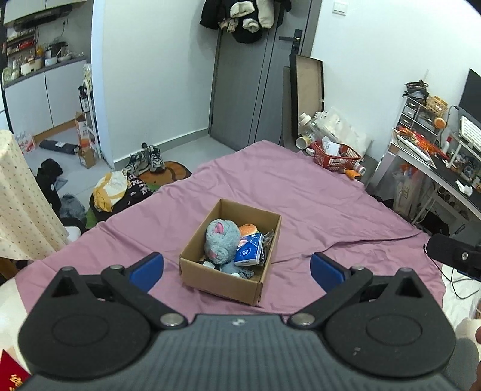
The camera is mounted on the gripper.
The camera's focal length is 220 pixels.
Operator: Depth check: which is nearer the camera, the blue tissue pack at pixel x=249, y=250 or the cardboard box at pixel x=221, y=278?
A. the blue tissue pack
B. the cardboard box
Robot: B
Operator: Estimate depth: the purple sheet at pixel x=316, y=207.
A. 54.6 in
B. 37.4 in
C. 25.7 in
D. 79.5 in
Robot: C
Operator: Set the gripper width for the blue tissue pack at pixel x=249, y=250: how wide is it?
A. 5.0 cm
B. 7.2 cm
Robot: A
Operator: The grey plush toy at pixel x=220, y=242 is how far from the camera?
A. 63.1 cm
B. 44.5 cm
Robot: B
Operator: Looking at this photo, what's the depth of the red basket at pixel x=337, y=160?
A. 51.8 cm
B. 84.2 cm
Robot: B
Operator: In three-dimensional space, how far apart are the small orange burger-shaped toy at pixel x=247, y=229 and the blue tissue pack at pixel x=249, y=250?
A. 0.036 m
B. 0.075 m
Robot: B
